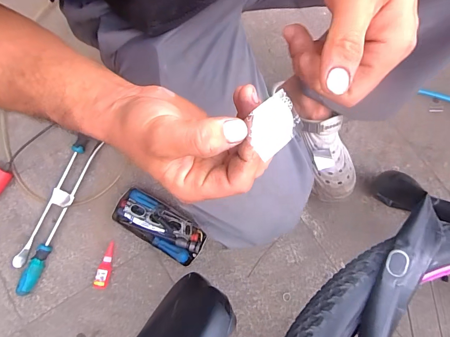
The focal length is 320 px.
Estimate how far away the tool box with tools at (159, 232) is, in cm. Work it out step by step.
Edges: (119, 199), (200, 251)
Real size ≈ 19.9 cm
Size in pixels = √((200 − 119)² + (251 − 199)²) = 96 px
Depth = focal length × real size / size in pixels = 320 × 19.9 / 96 = 66.3 cm
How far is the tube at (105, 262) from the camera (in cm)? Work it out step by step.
Edges: (113, 241), (98, 288)
Real size ≈ 10.2 cm
Size in pixels = √((113 − 98)² + (288 − 241)²) = 49 px
Depth = focal length × real size / size in pixels = 320 × 10.2 / 49 = 66.6 cm
